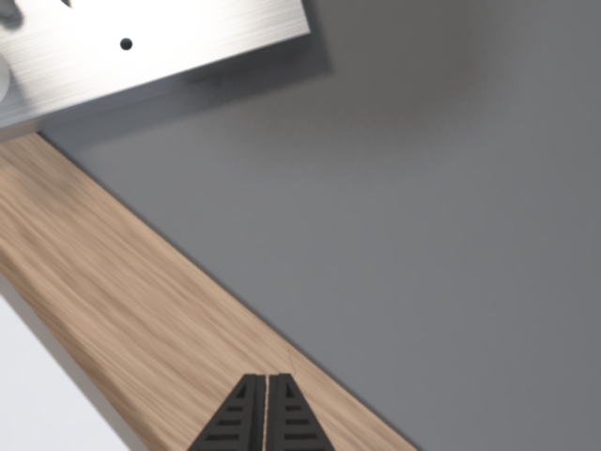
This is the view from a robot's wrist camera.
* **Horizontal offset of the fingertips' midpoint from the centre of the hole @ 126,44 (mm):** 119
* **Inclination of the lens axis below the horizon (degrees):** 88
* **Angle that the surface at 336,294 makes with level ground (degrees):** 0
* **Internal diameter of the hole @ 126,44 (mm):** 5
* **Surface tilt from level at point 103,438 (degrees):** 0
